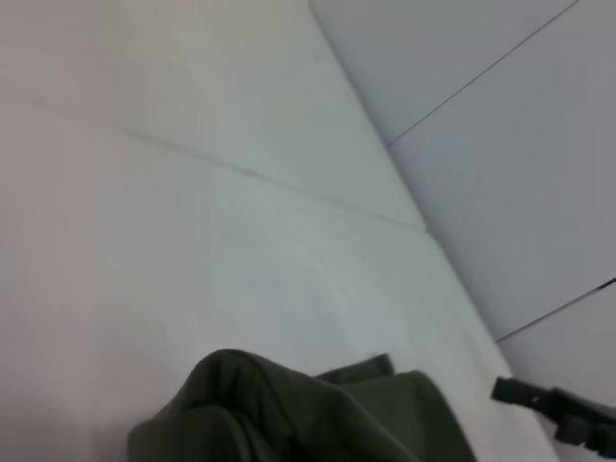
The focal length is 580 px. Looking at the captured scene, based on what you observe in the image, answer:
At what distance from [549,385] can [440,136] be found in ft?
1.44

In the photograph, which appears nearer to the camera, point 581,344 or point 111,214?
point 111,214

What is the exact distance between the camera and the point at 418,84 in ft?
3.45

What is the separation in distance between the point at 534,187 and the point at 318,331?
0.57 meters

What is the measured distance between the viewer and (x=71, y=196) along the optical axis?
370 millimetres

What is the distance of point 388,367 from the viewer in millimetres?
556

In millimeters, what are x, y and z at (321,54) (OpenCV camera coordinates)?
(37, -325, 1059)

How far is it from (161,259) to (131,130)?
0.12m

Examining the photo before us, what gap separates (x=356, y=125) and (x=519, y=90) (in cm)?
26.6

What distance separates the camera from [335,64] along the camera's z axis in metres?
1.09

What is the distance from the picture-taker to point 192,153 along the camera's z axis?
515 mm

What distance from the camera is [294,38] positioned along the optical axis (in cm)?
97.2

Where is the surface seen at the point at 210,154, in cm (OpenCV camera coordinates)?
(-8.3, -7.4, 53.7)

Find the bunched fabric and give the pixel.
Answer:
(299,409)

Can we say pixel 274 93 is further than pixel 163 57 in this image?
Yes

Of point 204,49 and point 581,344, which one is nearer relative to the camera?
point 204,49

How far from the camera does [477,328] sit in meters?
0.87

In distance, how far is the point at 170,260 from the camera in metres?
0.41
